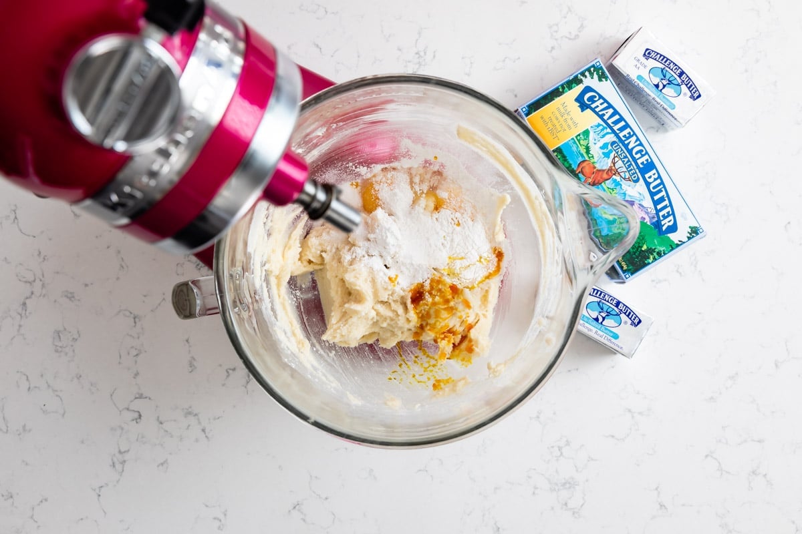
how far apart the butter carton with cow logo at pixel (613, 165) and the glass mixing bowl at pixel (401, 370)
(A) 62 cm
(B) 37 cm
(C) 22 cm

C

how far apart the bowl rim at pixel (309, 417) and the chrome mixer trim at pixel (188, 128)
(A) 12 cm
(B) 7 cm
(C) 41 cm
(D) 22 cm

D

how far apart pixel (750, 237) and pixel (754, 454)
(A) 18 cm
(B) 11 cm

A

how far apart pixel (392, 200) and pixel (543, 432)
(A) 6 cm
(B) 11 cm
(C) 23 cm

C

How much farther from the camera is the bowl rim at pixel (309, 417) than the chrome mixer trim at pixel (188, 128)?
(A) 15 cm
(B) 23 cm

A

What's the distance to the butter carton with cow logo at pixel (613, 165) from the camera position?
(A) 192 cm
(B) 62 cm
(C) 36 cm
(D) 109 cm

B

